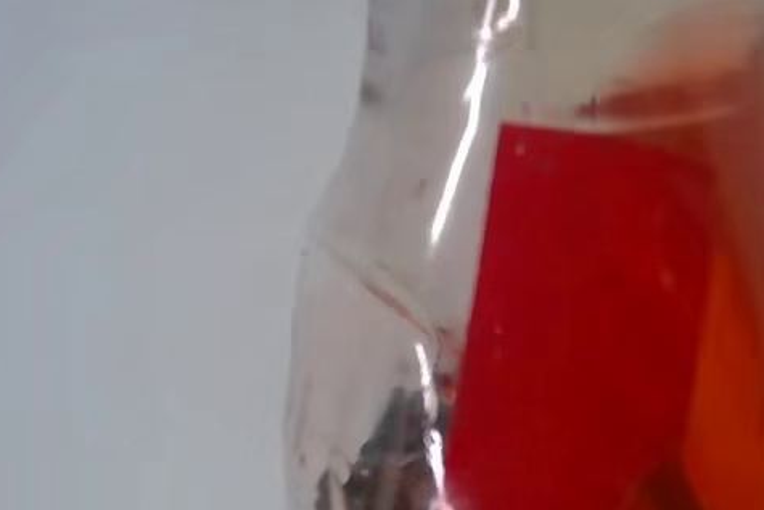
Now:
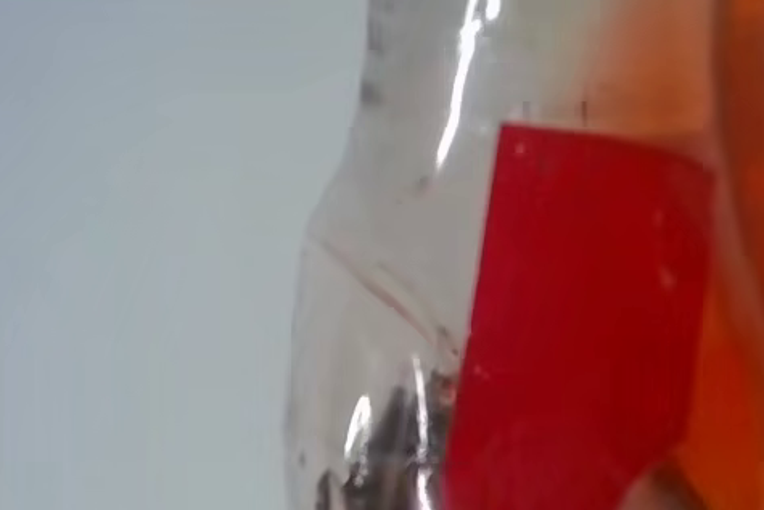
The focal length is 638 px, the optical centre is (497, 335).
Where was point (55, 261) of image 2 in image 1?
out of view
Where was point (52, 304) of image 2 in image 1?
out of view
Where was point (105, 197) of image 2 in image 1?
out of view
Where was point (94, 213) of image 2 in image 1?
out of view
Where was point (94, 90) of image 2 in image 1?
out of view
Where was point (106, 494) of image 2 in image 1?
out of view
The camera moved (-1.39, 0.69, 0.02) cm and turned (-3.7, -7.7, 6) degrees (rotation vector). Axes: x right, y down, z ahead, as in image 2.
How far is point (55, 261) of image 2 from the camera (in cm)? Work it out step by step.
Match in image 1: out of view, so can't triangulate
Estimated depth ≈ 35.6 cm
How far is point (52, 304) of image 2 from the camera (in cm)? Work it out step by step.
Match in image 1: out of view, so can't triangulate
Estimated depth ≈ 35.6 cm
